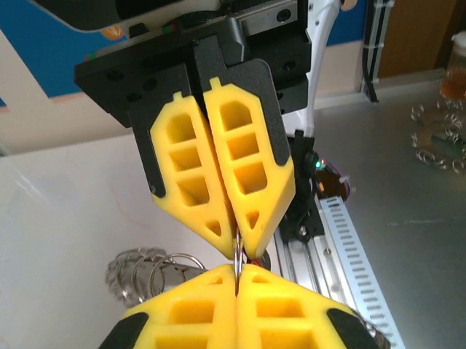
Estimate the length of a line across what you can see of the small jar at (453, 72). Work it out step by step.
Real size ≈ 13.1 cm
Opposite edges: (453, 36), (453, 99)
Apparent size = 99 − 36 = 63 px
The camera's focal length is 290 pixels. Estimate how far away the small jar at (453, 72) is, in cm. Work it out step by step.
Distance = focal length × real size ÷ apparent size = 290 × 13.1 ÷ 63 = 60.3 cm
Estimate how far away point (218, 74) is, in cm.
10.4
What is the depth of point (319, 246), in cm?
45.0
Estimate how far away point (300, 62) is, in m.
0.134
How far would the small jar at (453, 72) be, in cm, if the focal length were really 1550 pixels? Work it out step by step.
Distance = focal length × real size ÷ apparent size = 1550 × 13.1 ÷ 63 = 322.3 cm
